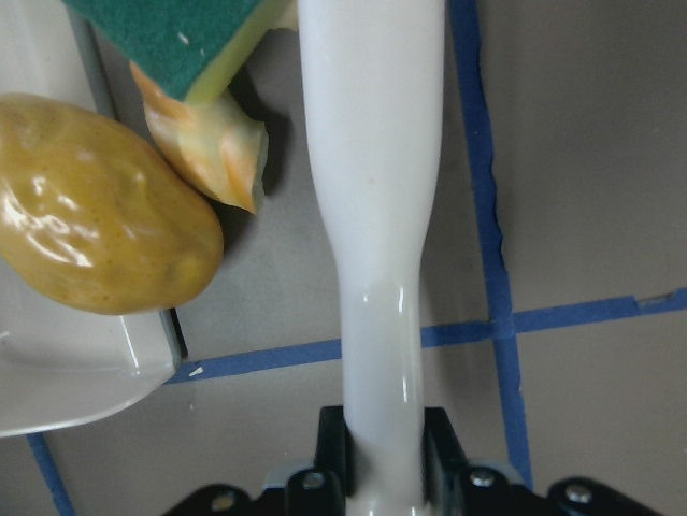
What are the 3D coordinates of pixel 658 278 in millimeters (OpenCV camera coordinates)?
(129, 9, 204)

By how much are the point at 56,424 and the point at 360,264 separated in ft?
0.501

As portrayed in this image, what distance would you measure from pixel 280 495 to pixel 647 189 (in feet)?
0.578

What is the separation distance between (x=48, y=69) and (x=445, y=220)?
0.563 feet

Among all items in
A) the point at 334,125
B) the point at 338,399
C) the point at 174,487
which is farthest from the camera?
the point at 174,487

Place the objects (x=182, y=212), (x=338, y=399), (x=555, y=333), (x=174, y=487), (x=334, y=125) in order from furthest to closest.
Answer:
(x=174, y=487) → (x=338, y=399) → (x=555, y=333) → (x=182, y=212) → (x=334, y=125)

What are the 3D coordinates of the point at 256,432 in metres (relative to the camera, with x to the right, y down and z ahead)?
(-0.043, 0.086, 0.245)

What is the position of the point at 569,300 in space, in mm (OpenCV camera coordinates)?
(95, 18, 210)

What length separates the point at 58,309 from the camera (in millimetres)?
230

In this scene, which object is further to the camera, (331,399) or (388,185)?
(331,399)

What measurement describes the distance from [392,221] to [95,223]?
0.095 meters

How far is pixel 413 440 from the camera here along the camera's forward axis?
0.480 feet

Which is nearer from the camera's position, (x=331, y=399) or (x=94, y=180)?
(x=94, y=180)

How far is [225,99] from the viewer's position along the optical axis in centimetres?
18.2

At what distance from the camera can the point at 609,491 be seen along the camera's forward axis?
0.104 meters

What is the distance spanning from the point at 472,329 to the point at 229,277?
0.359 feet

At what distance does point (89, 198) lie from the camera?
159 mm

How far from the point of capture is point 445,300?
8.47 inches

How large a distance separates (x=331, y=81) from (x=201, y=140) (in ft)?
0.203

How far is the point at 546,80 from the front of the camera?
186 mm

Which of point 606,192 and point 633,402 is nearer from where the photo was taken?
point 606,192

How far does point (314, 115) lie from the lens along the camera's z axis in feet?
0.476

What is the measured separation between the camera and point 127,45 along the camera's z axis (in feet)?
0.520
